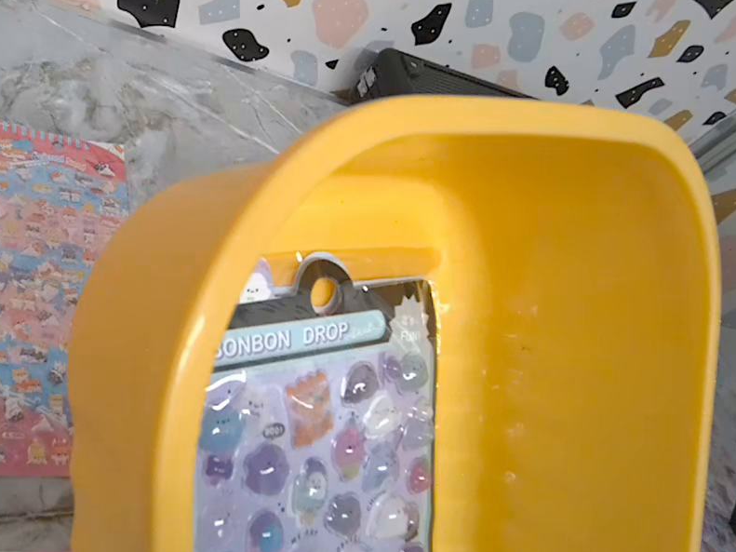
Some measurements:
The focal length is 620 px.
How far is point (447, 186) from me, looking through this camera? 19.5 cm.
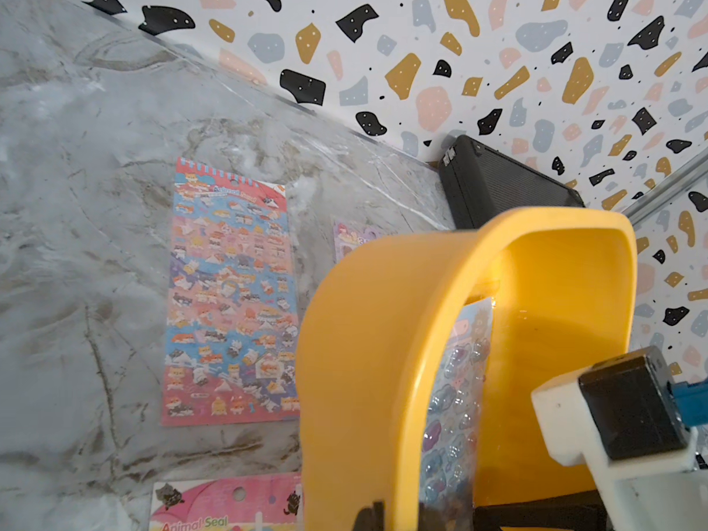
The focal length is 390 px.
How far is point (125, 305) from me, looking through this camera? 27.5 cm.
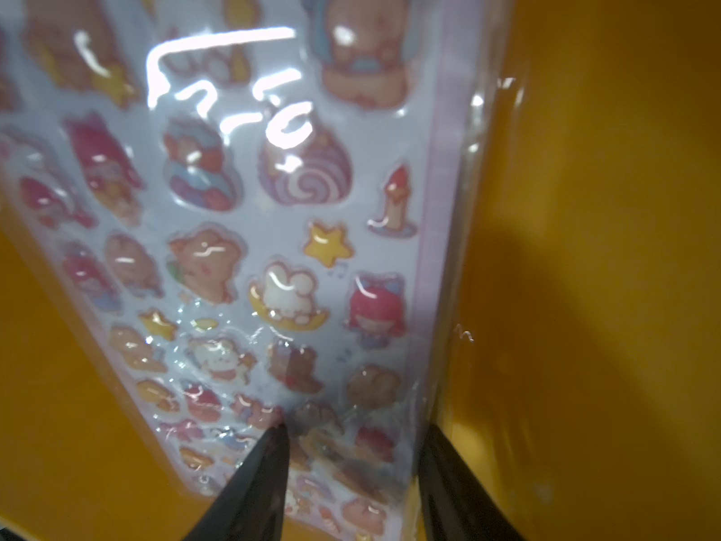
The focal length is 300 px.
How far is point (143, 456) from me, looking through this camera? 12.4 cm.
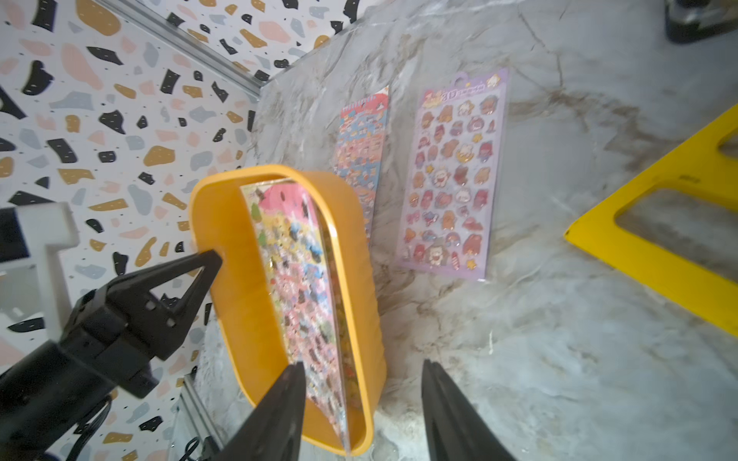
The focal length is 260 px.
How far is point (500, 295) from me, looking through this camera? 21.3 cm.
